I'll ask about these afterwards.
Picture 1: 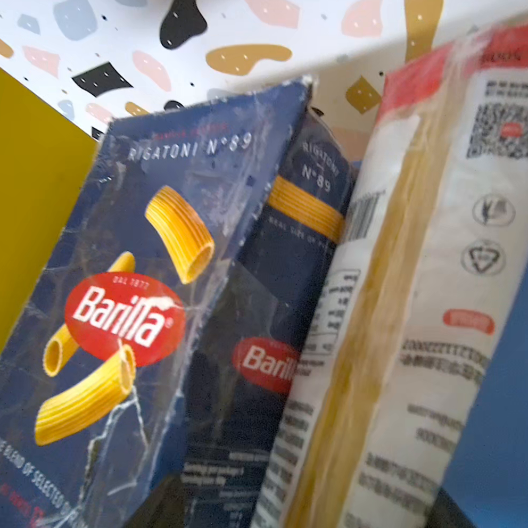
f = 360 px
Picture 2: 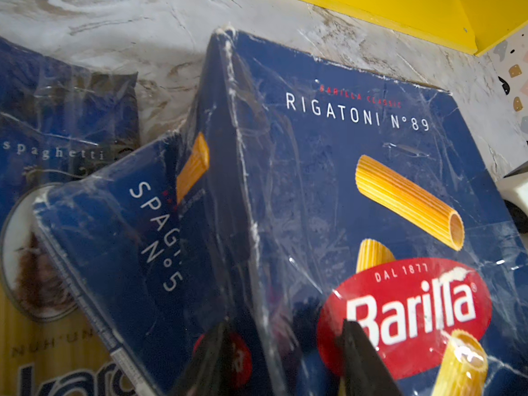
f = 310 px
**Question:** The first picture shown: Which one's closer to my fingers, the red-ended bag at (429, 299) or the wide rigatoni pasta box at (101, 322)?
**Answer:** the red-ended bag

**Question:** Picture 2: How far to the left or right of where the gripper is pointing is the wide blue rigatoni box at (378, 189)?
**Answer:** 3.7 cm right

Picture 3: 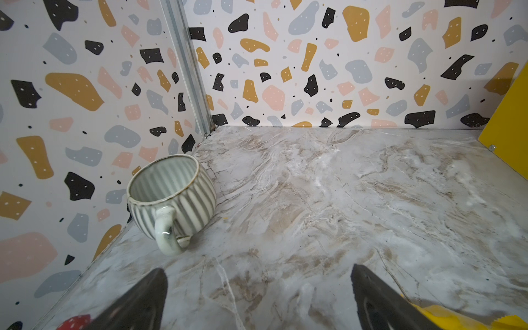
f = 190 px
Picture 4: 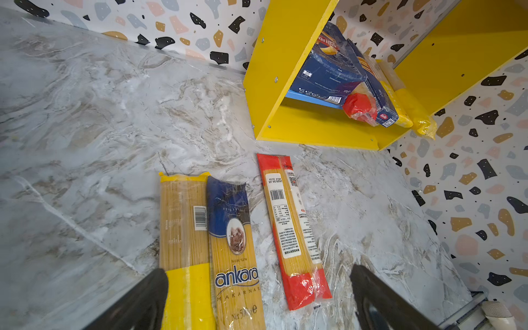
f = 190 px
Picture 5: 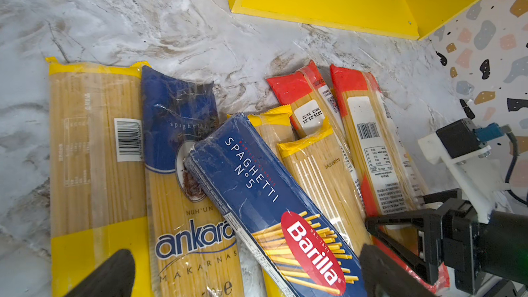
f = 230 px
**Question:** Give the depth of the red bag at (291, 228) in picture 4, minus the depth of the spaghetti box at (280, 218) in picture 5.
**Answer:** 16.0 cm

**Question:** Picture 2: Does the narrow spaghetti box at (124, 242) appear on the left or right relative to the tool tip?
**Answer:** left

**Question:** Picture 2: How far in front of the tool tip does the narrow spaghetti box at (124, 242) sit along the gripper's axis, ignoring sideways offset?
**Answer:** 3.7 cm

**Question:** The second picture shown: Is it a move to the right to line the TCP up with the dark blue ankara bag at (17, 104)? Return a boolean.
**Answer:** false

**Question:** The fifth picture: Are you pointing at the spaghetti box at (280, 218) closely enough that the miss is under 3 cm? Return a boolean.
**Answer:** false

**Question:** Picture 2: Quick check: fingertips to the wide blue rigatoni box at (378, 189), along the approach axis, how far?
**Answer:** 4.4 cm

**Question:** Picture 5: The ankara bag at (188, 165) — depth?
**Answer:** 20.6 cm

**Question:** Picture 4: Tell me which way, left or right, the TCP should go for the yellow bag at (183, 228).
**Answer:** left

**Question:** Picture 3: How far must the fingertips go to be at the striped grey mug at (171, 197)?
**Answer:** 13.9 cm

